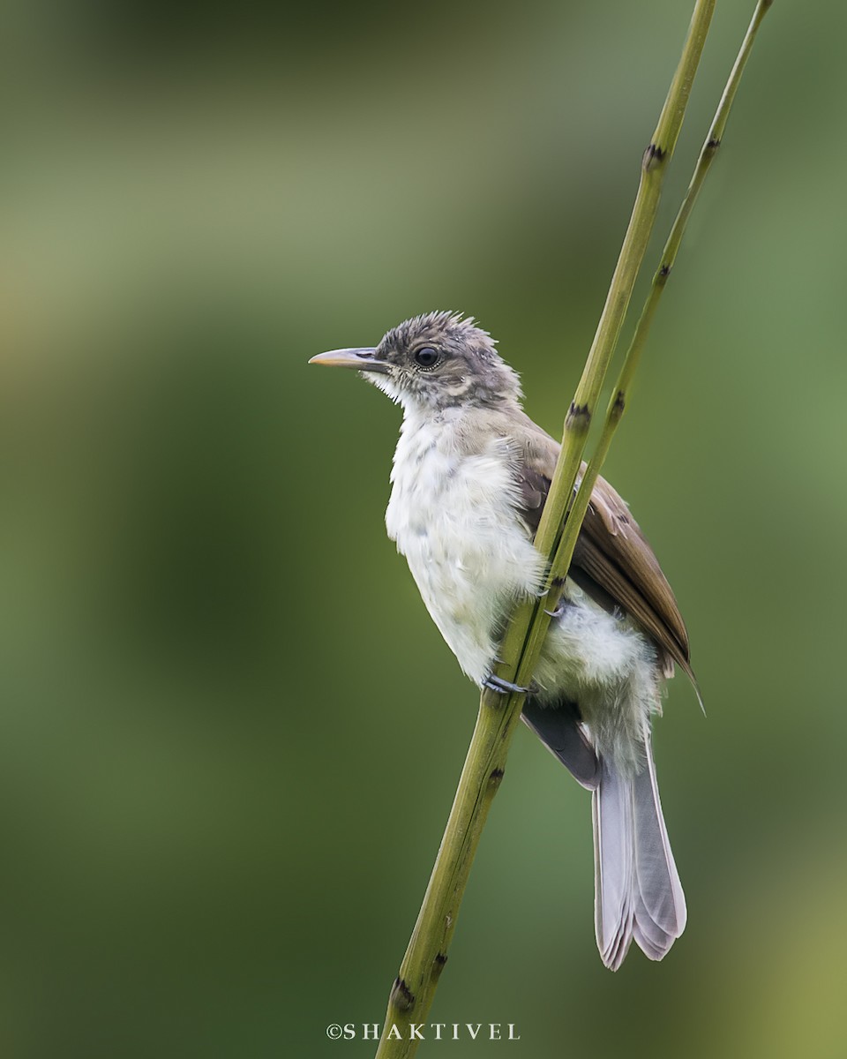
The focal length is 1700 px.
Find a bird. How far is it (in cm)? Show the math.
Position in the image: (499, 566)
Edge pixels: (415, 317), (679, 931)
Size in the image = sqrt((679 - 415)^2 + (931 - 317)^2) = 668 px
True size: about 16.6 cm
Distance from the camera = focal length * true size / size in the image = 1700 * 16.6 / 668 = 42.2 cm
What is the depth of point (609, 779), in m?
0.441
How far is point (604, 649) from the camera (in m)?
0.420
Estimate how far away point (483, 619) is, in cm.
40.9
